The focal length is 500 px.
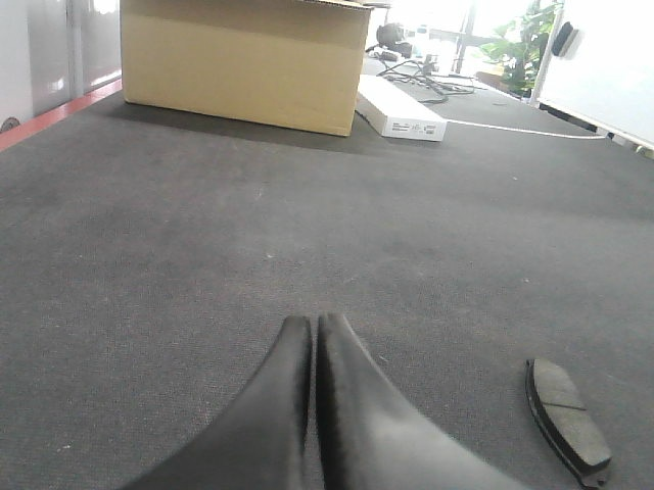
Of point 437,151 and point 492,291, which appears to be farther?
point 437,151

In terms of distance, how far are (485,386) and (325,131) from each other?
0.711m

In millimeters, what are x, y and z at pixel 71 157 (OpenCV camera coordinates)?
(-329, -89, 688)

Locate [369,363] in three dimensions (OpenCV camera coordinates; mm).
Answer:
(11, 28, 99)

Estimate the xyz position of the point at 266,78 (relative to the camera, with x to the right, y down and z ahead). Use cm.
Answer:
(-9.1, -27.9, 96.8)

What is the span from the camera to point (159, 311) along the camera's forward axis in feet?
1.315

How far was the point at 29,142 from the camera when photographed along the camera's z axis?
2.354ft

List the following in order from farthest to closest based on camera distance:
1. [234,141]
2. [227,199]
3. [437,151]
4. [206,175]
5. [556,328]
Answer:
[437,151] > [234,141] > [206,175] > [227,199] > [556,328]

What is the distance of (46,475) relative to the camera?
0.265m

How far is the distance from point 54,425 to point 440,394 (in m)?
0.249

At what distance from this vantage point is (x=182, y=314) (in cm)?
40.2

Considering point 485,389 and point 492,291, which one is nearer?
point 485,389

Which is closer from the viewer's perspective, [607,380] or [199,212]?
[607,380]

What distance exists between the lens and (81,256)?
18.07 inches

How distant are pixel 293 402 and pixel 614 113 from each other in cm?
164.6

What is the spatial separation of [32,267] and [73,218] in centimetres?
10.2

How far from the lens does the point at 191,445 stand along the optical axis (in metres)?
0.075

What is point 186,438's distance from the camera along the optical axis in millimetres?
297

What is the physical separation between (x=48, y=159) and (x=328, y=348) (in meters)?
0.674

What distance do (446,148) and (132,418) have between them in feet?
2.901

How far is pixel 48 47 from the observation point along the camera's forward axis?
919mm

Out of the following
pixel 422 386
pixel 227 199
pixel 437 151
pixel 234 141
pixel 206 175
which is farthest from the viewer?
pixel 437 151

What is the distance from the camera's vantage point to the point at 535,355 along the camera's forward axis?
420 millimetres
